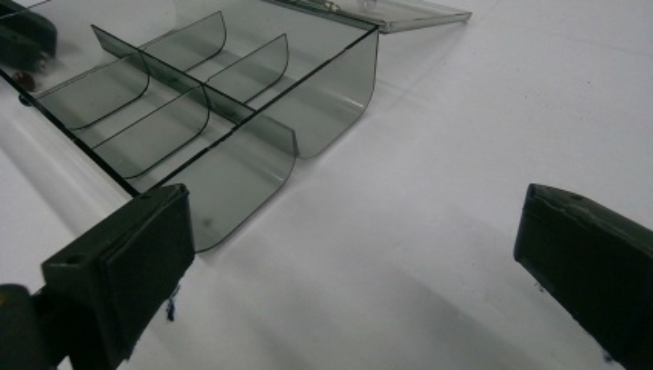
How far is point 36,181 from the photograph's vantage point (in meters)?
0.163

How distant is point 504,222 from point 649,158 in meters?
0.082

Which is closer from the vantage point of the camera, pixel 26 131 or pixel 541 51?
pixel 26 131

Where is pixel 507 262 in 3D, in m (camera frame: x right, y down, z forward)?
(0.066, 0.029, 0.122)

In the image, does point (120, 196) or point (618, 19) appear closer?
point (120, 196)

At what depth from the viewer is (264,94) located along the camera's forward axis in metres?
0.193

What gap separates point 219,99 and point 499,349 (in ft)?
0.488

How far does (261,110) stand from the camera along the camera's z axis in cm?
11.5

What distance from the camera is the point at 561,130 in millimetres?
165

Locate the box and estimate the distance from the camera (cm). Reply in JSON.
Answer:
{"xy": [231, 145], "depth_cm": 11.1}

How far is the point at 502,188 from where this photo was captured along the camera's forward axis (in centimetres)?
14.3

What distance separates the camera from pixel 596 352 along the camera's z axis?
4.02 inches

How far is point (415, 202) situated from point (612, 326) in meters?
0.080

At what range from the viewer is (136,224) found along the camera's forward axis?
6.2 cm

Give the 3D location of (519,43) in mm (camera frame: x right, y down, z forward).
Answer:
(128, -93, 219)

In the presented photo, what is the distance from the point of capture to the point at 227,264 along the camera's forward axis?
0.126 m

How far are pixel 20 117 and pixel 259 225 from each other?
0.173m

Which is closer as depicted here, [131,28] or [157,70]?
[157,70]
